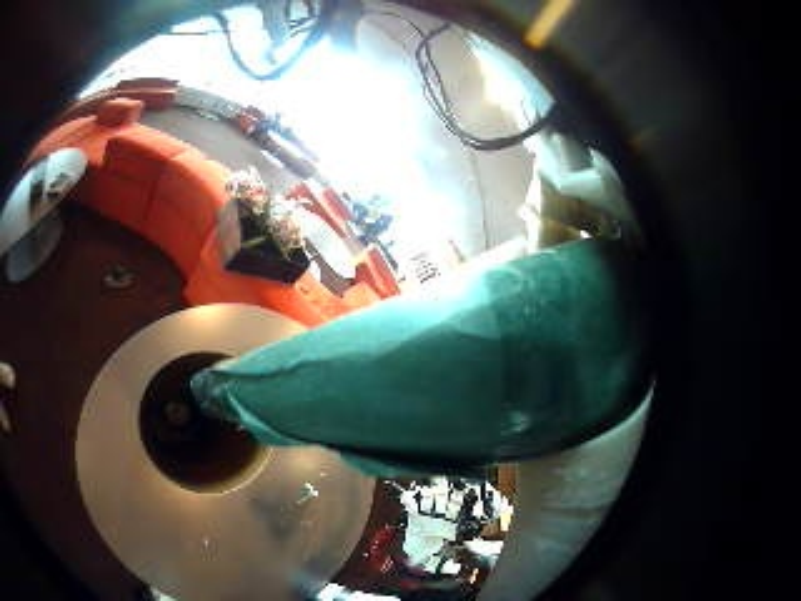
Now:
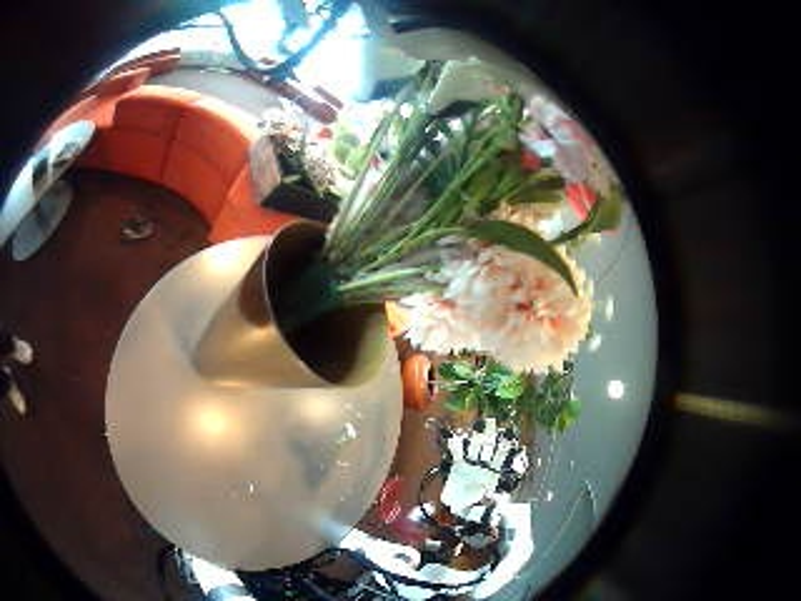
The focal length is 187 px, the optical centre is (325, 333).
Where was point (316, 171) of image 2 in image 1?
[280, 232]
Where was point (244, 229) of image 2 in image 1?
[213, 288]
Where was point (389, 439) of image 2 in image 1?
[361, 496]
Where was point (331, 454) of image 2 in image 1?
[292, 514]
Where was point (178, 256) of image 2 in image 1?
[154, 310]
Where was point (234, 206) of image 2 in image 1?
[205, 265]
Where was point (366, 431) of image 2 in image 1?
[330, 490]
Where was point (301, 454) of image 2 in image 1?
[264, 512]
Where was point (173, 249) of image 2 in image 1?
[150, 301]
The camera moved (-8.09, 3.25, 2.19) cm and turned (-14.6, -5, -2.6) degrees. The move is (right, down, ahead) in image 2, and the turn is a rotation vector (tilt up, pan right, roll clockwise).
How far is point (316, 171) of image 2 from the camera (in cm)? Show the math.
Match in image 1: (280, 232)
Lens distortion: too large to triangulate
Estimated depth: about 64.1 cm
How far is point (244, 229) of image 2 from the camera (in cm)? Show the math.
Match in image 1: (213, 288)
Lens distortion: too large to triangulate
Estimated depth: about 72.5 cm
